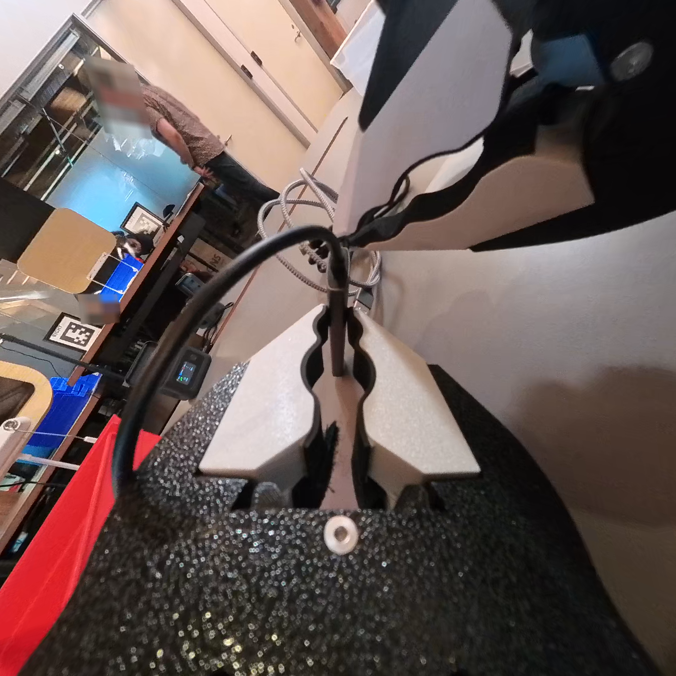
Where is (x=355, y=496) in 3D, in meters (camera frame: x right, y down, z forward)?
(0.010, 0.089, 0.160)

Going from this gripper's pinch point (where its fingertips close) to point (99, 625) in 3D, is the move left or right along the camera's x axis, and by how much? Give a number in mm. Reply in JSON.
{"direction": "left", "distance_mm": 34}

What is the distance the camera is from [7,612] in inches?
8.93

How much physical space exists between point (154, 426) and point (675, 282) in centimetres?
69.5

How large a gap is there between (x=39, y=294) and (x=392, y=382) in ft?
13.58

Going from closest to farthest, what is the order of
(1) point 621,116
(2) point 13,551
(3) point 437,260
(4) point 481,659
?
1. (4) point 481,659
2. (1) point 621,116
3. (3) point 437,260
4. (2) point 13,551

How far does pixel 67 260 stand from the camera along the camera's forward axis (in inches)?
50.90

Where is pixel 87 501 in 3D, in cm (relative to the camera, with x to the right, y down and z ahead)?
(-21.5, 14.0, 24.4)

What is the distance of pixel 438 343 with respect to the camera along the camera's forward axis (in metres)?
0.17

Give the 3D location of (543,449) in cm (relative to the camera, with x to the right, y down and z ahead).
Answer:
(8.0, 4.3, 11.1)

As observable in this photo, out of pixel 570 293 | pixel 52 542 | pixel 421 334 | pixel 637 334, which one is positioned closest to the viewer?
pixel 637 334

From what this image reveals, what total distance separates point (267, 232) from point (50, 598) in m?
0.59

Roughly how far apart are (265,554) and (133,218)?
284.7 cm

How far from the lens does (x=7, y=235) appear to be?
113.5cm

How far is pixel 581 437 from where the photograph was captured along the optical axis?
0.344ft

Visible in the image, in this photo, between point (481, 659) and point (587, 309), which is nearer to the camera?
point (481, 659)

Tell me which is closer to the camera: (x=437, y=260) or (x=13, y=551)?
(x=437, y=260)

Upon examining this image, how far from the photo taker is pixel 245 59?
3519 mm

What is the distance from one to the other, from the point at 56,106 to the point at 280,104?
241.2 centimetres

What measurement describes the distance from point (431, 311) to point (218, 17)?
5.07 metres

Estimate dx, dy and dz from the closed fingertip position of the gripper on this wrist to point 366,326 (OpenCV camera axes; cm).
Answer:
(1.1, 1.0, -3.7)

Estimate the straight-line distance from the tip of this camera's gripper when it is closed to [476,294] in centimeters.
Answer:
8.3

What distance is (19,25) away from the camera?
2487 millimetres

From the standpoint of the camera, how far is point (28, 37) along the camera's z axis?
252.7 centimetres

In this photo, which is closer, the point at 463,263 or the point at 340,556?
the point at 340,556

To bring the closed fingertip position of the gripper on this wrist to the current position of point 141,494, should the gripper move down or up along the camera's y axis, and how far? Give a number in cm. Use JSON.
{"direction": "down", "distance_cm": 4.8}

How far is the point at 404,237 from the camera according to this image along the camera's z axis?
0.12 metres
